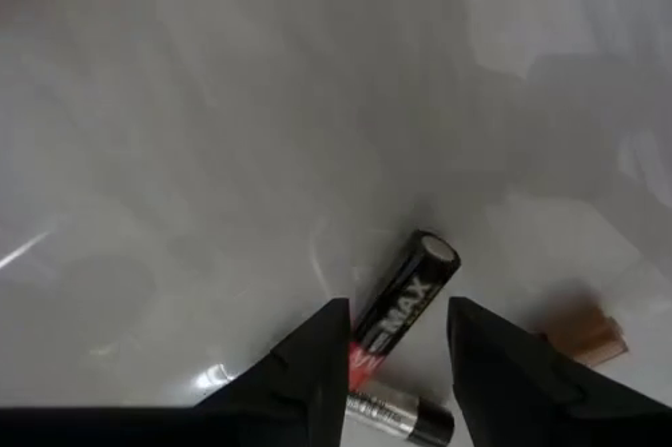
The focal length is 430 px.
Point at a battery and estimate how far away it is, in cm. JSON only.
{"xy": [428, 262], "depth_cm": 11.2}
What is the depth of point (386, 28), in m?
0.089
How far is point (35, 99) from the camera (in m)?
0.101
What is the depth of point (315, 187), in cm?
10.9
